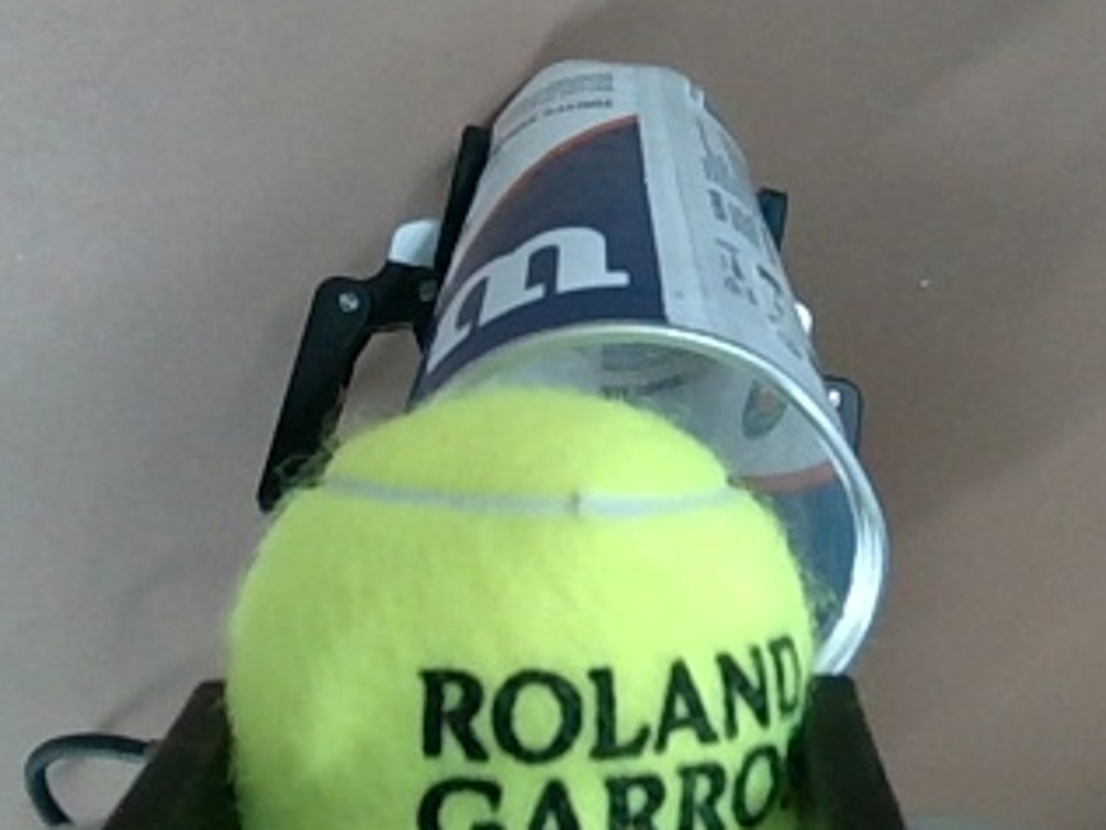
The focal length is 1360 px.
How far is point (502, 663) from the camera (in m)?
0.13
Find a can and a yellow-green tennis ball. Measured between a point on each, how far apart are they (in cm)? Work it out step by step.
Can: at (617, 267), depth ≈ 23.3 cm
Yellow-green tennis ball: at (523, 646), depth ≈ 12.6 cm
Gap in the image plane ≈ 3.4 cm
Depth gap = 23.3 - 12.6 = 10.7 cm
Total distance = √(gap in the image plane² + depth gap²) = √(3.4² + 10.7²) = 11.2 cm
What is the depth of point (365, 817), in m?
0.13
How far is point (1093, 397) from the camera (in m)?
0.43
